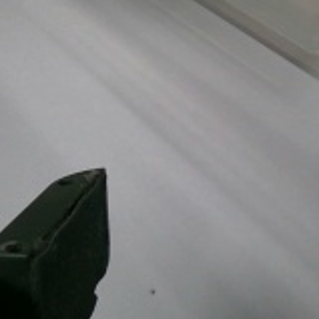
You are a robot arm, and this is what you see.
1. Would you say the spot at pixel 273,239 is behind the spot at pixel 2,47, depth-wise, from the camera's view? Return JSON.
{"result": false}
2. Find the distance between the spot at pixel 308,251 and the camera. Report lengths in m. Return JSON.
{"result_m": 0.14}
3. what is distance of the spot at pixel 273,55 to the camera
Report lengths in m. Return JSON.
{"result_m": 0.18}
